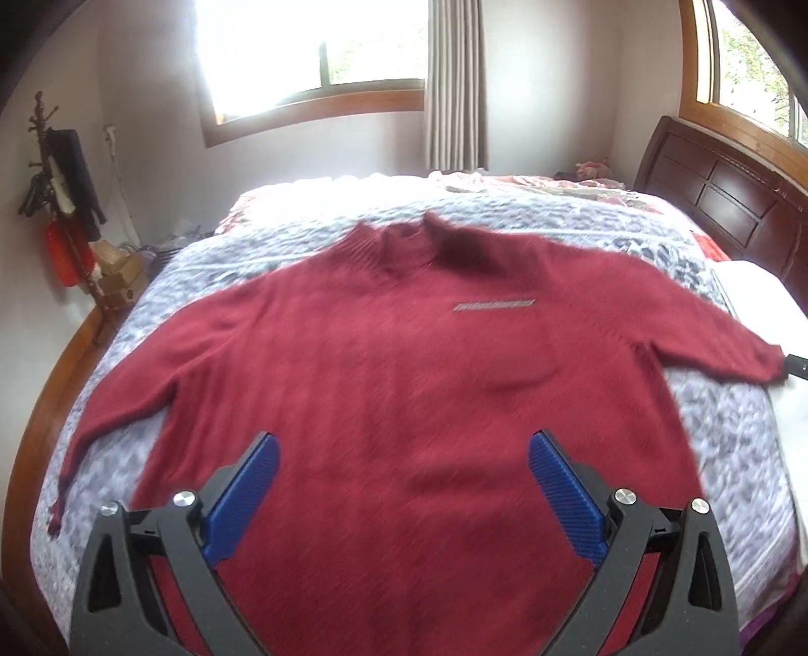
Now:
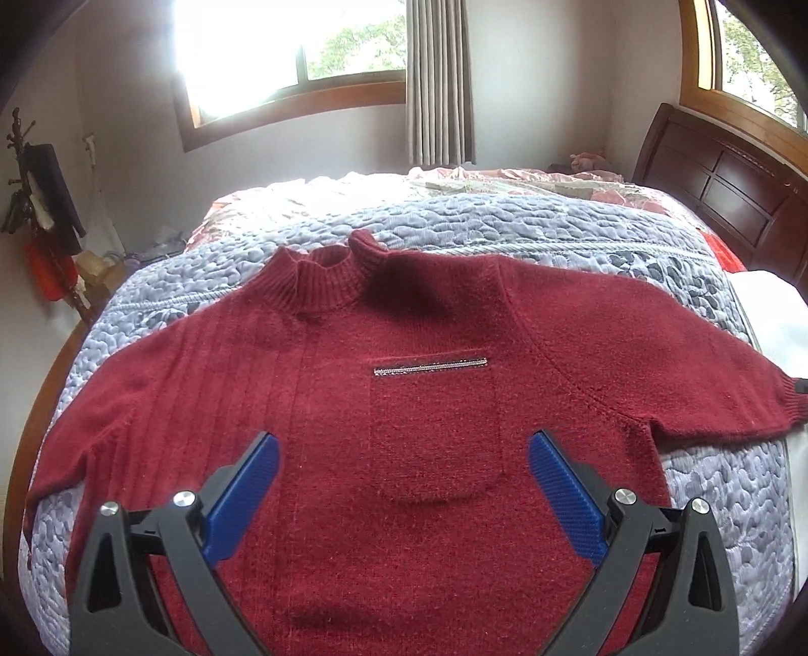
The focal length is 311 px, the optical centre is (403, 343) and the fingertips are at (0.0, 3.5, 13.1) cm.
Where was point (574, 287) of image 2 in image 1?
[589, 259]
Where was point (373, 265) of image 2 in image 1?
[443, 236]
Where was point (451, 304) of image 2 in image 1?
[504, 265]
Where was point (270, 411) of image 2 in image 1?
[372, 335]
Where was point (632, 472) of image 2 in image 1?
[640, 374]
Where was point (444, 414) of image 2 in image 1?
[509, 333]
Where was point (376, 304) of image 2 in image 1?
[448, 263]
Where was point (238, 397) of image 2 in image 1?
[340, 327]
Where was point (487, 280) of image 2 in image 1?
[528, 250]
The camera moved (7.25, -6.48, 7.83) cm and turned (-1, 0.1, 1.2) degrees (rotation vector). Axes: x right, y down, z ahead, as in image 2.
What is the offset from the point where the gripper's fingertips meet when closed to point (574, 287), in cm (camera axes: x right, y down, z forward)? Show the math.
Same point in image 1: (589, 259)
Lens distortion: too large to triangulate
Estimated depth ≈ 25.2 cm
Right of the camera ≈ 15.7 cm
Down from the camera ≈ -5.1 cm
From the fingertips = (right, down, depth) − fingertips = (15.7, -5.1, 25.2) − (0.0, 3.5, 13.1) = (15.7, -8.6, 12.1) cm
Would closing now pinch that exact spot? no
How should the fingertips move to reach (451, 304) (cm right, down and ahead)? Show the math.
Same point in image 1: (504, 265)
Lens distortion: too large to triangulate
Estimated depth ≈ 25.3 cm
Right of the camera = (x − centre x) × depth ÷ focal length = (451 − 403) × 25.3 ÷ 311 = 3.9 cm
Down from the camera = (y − centre y) × depth ÷ focal length = (304 − 343) × 25.3 ÷ 311 = -3.2 cm
From the fingertips = (right, down, depth) − fingertips = (3.9, -3.2, 25.3) − (0.0, 3.5, 13.1) = (3.9, -6.7, 12.2) cm
Would closing now pinch that exact spot? no
